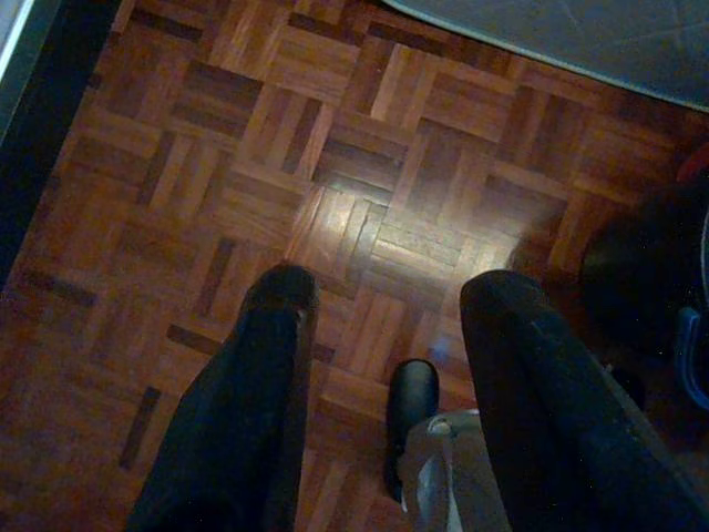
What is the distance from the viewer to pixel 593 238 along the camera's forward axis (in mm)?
630

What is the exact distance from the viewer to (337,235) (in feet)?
2.150

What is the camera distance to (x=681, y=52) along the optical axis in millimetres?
555

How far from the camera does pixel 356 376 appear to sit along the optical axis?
0.643 meters

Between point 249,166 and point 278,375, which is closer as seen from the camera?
point 278,375

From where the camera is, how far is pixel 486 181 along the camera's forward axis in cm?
65.6

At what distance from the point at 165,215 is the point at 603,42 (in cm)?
65.8

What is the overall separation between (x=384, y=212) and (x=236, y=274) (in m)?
0.237

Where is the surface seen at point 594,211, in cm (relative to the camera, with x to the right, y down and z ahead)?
(34.1, -7.7, 64.9)

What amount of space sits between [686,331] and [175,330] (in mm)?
618

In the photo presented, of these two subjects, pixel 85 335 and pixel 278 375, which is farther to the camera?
pixel 85 335

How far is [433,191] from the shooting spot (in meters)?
0.658

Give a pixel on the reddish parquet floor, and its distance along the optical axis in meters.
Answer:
(334, 166), 0.663 meters

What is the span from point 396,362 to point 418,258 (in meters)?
0.154

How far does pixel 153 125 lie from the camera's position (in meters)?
0.677

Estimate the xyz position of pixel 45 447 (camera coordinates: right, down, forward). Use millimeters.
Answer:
(-462, 270, 644)

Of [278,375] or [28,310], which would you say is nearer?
[278,375]

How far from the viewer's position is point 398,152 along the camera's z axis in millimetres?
662
